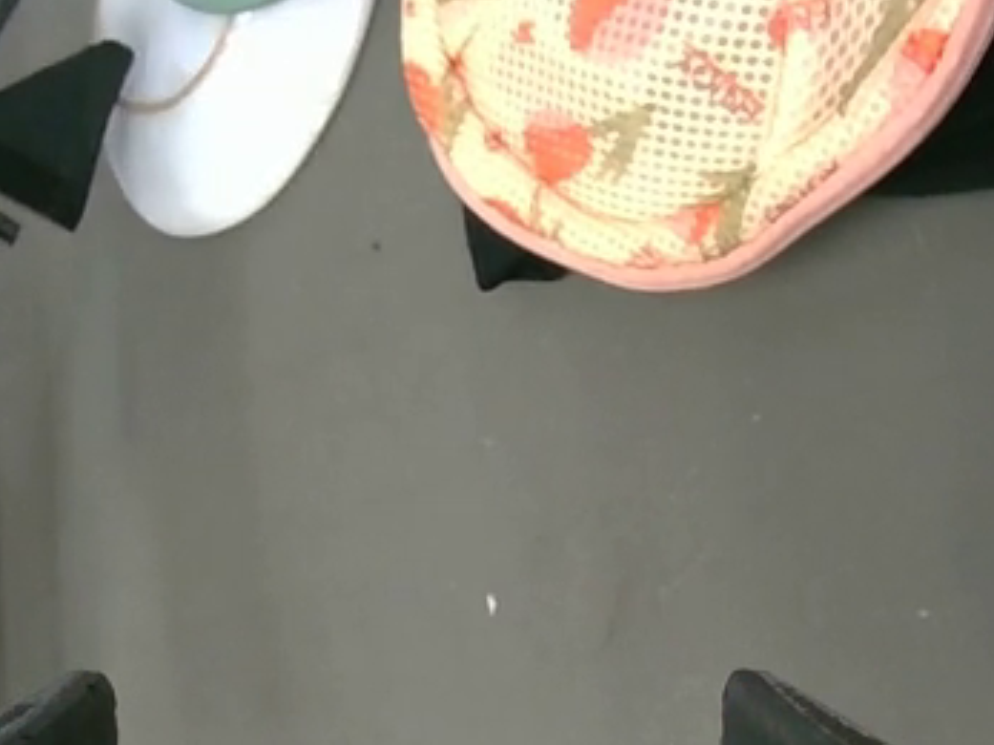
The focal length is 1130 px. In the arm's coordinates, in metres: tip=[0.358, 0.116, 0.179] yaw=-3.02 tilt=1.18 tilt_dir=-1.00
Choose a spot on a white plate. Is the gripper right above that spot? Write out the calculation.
White plate: at (230, 101)
Going straight down, the gripper lands at: (925, 684)
Gap right in the picture ≈ -0.252 m
Gap up in the picture ≈ 0.227 m
Picture right, in the arm's axes = (cos(yaw), sin(yaw)) = (cos(-3.02), sin(-3.02)) = (-0.993, -0.121)
Picture up, in the arm's axes = (-sin(yaw), cos(yaw)) = (0.121, -0.993)
Move = gap right × picture right + gap up × picture up = -0.252 × (-0.993, -0.121) + 0.227 × (0.121, -0.993) = (0.278, -0.195) m
Goal = tip + move = (0.358, 0.116) + (0.278, -0.195) = (0.636, -0.079) m
Length of the move = √(0.278² + (-0.195)²) = 0.340 m
Lined up (within 0.02 m)? 0.340 ≥ 0.02, so no
